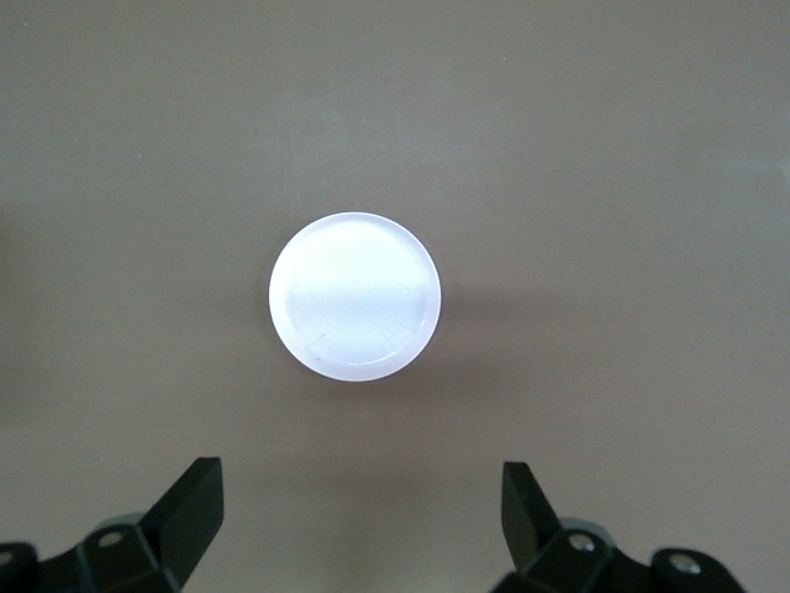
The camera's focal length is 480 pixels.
Looking at this frame, should the TCP go left to align with the white plate located at (354, 290)? Return a boolean.
true
Forward distance along the approach axis, fingertips to the white plate located at (354, 290)?
The remaining forward travel before the fingers are even with the white plate located at (354, 290) is 36.9 cm.
In the picture from the camera on the wrist, what's the up/down difference between the white plate located at (354, 290) and the gripper's direction line?
For the arm to point straight at the white plate located at (354, 290), its up/down shift in the gripper's own frame is 2.6 cm up.
